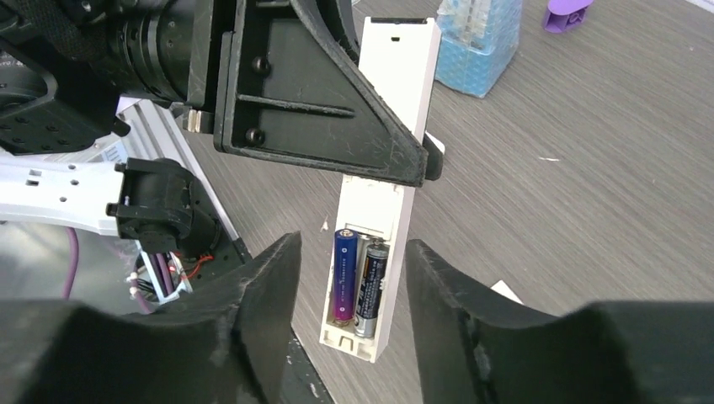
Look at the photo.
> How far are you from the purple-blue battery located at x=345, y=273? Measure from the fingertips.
1.8 cm
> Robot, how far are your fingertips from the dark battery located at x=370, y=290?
2.5 cm
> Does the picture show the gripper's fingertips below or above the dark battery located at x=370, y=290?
above
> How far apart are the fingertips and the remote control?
1.9 cm
